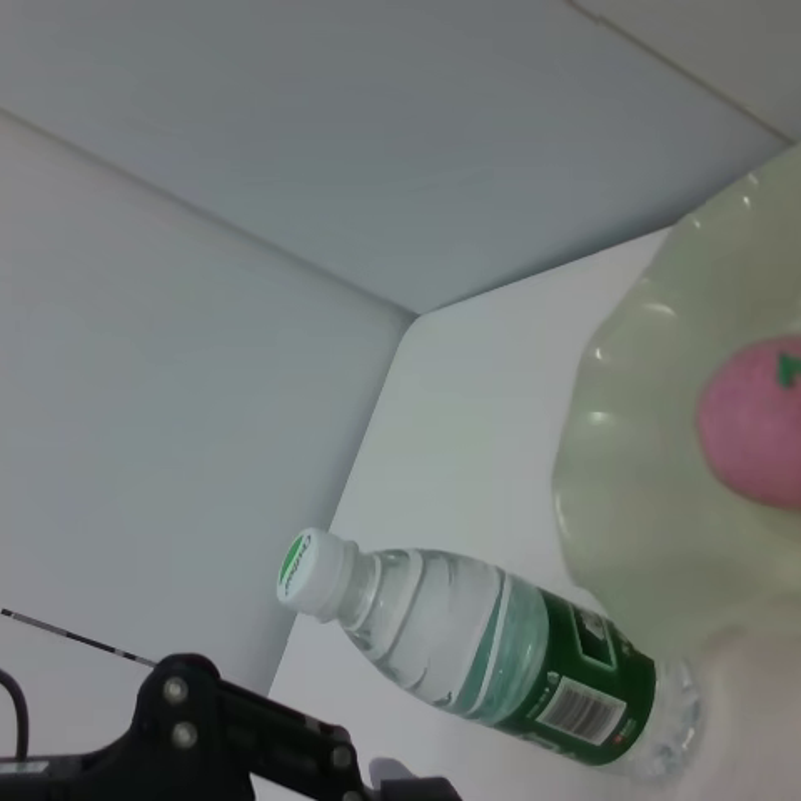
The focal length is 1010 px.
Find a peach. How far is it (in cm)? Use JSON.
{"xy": [758, 419], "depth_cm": 37.4}
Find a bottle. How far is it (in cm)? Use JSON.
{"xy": [479, 648], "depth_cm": 38.0}
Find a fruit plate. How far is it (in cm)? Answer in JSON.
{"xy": [638, 469], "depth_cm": 46.2}
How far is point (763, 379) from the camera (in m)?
0.378
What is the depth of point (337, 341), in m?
0.868
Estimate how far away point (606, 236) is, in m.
0.636
